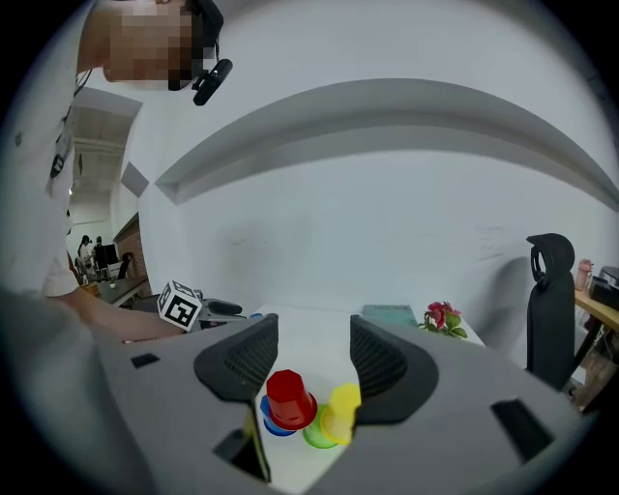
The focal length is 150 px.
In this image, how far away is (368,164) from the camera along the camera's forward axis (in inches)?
16.84

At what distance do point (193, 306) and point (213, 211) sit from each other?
1.947ft

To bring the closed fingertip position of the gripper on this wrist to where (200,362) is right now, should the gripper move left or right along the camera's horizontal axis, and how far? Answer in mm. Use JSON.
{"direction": "left", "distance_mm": 33}

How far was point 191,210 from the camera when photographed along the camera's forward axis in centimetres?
72.0

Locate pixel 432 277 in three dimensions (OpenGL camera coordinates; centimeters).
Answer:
(41.6, -11.2, -42.0)

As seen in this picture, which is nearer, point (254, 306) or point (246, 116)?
point (246, 116)

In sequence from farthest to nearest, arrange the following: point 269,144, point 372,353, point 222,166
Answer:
1. point 222,166
2. point 269,144
3. point 372,353

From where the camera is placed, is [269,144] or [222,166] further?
[222,166]

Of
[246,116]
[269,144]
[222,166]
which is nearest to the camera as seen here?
[246,116]

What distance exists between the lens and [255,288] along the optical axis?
647 millimetres

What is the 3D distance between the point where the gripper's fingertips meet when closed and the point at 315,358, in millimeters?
335

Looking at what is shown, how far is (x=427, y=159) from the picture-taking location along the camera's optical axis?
0.366 m

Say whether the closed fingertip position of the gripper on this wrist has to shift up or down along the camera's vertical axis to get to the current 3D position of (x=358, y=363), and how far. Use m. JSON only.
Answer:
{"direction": "down", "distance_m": 0.034}

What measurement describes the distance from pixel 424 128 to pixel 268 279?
0.842 metres

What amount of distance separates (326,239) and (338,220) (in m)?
0.076

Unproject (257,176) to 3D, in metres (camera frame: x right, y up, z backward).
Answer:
(-0.229, 0.287, -0.550)

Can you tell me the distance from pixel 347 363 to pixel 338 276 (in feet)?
0.932

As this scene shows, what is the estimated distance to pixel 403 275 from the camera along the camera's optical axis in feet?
1.480

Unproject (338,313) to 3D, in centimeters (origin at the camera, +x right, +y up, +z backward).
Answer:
(9.8, -25.9, -52.4)

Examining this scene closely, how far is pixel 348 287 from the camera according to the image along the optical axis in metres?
0.515

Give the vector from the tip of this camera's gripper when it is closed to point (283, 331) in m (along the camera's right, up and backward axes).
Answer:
(-0.093, -0.237, -0.344)

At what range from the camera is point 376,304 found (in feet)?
1.621

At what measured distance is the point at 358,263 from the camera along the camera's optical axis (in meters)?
0.492

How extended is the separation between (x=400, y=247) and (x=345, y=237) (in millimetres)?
188

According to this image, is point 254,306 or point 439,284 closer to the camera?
point 439,284

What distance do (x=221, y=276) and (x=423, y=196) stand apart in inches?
38.01

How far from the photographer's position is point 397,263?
45.2 cm
